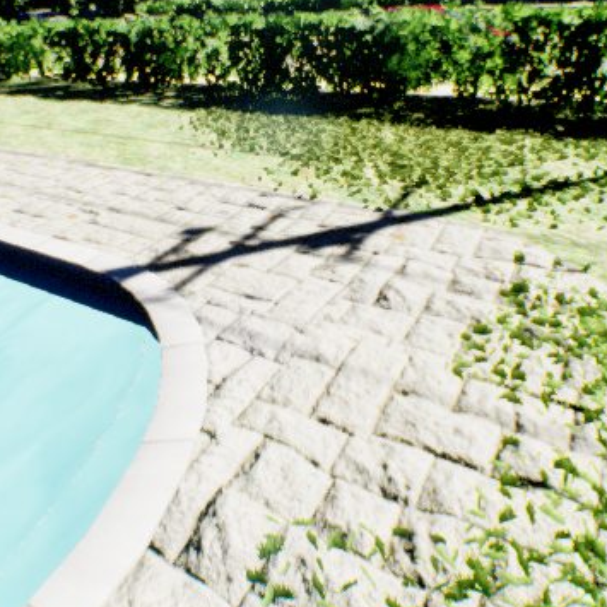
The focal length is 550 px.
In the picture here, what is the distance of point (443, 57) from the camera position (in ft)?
34.7

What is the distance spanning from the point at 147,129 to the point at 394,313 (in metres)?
7.60

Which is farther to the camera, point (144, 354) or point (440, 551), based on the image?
point (144, 354)

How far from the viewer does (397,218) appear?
20.1 ft

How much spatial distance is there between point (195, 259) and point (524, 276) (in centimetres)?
306

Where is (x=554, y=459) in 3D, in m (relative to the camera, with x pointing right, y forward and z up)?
(1.34, 3.23, -0.80)

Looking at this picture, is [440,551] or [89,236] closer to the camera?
[440,551]

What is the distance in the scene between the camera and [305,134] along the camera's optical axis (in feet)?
29.8

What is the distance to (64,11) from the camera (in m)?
36.2

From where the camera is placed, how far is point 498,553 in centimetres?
279

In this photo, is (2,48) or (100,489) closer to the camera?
(100,489)

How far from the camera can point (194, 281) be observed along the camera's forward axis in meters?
5.06

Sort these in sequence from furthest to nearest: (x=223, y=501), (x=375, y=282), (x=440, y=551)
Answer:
(x=375, y=282) > (x=223, y=501) > (x=440, y=551)

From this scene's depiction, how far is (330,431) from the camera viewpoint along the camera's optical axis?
3.50 m

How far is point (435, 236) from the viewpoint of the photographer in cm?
569

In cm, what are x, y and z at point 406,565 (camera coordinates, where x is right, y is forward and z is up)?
(46, 281, -117)

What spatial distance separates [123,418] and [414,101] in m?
8.37

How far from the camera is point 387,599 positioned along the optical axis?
2.65 metres

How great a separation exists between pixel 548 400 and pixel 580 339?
77 centimetres

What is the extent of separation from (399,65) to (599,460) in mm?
8876

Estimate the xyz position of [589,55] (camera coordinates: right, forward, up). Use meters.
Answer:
(4.80, 8.99, 4.21)

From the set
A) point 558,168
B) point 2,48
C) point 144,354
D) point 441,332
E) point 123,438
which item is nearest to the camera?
point 441,332

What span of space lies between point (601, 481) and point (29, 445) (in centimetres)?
691
